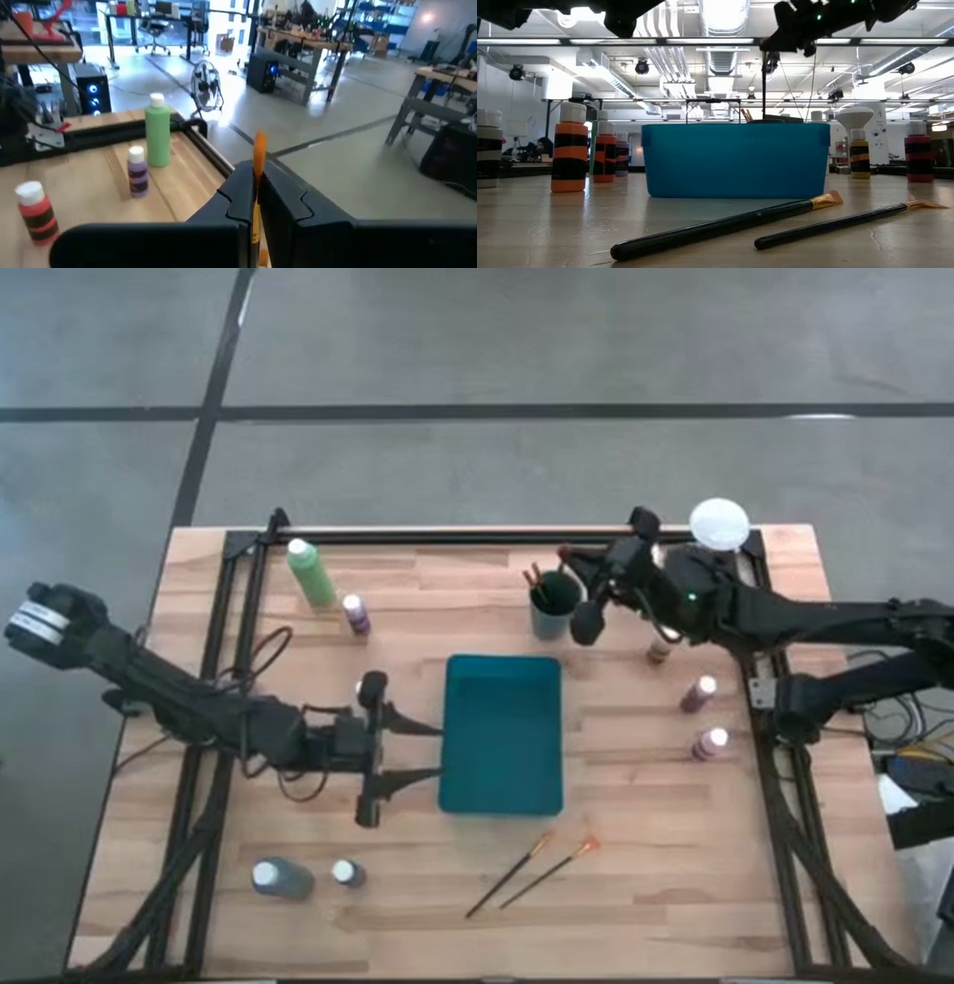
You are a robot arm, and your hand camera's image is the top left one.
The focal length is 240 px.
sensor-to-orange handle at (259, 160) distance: 10 centimeters.
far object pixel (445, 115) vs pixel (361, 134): Pixel (361, 134).
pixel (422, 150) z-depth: 258 centimeters.
